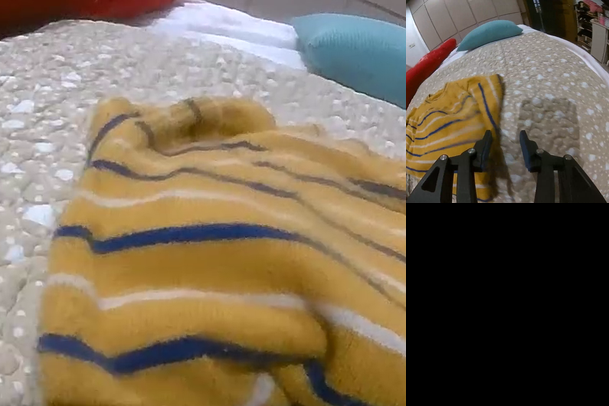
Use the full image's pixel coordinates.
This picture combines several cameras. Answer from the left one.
Euclidean distance the teal pillow @ x=404, y=63 to the spot at pixel x=130, y=401 (centimetres)	75.5
Euclidean distance the spot at pixel x=123, y=268 to the small mustard-yellow sweater @ x=334, y=286 (centimetres)	6.0
Euclidean distance the spot at pixel x=180, y=79 to the spot at pixel x=136, y=128 (centimetres)	23.1
Euclidean distance the spot at pixel x=347, y=400 to the spot at pixel x=190, y=58 (centimetres)	42.5
depth reading for the teal pillow @ x=404, y=63 (centimetres)	71.2
